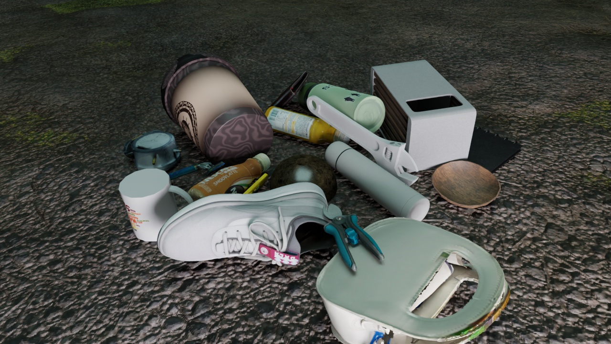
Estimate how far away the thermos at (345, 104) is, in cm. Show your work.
Opposite edges: (301, 88), (384, 118)
Actual span across the view ≈ 18.8 cm
Span in pixels = √((384 − 301)² + (118 − 88)²) = 88 px
Focal length ≈ 440 px
Distance from the camera = focal length × actual span / span in pixels = 440 × 18.8 / 88 = 94.0 cm
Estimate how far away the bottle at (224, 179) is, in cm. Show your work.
Opposite edges: (190, 196), (271, 163)
Actual span across the view ≈ 15.2 cm
Span in pixels = √((271 − 190)² + (196 − 163)²) = 87 px
Distance from the camera = focal length × actual span / span in pixels = 440 × 15.2 / 87 = 76.9 cm
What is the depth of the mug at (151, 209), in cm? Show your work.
Opposite edges: (123, 178), (166, 221)
Actual span across the view ≈ 9.6 cm
Span in pixels = √((166 − 123)² + (221 − 178)²) = 61 px
Distance from the camera = focal length × actual span / span in pixels = 440 × 9.6 / 61 = 69.2 cm
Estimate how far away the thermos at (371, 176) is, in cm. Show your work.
Opposite edges: (326, 148), (424, 216)
Actual span across the view ≈ 20.8 cm
Span in pixels = √((424 − 326)² + (216 − 148)²) = 119 px
Distance from the camera = focal length × actual span / span in pixels = 440 × 20.8 / 119 = 76.9 cm
